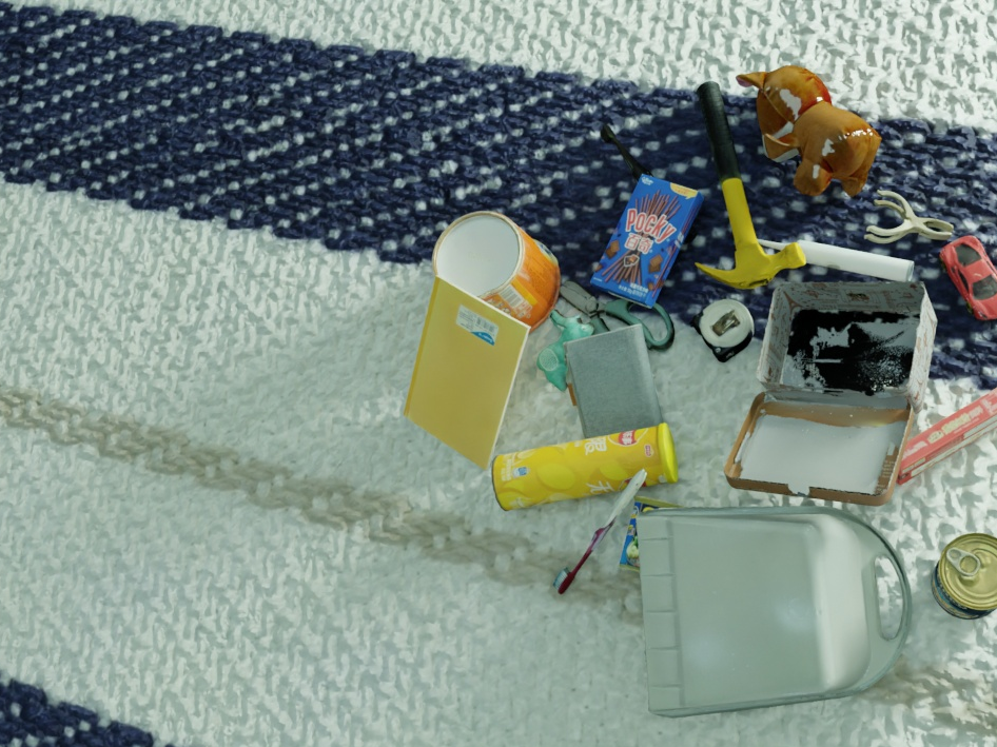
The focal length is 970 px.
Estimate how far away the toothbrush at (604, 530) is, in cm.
111.7
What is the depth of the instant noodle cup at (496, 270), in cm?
122.7
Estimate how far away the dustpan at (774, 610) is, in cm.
104.8
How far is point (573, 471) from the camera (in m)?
1.109
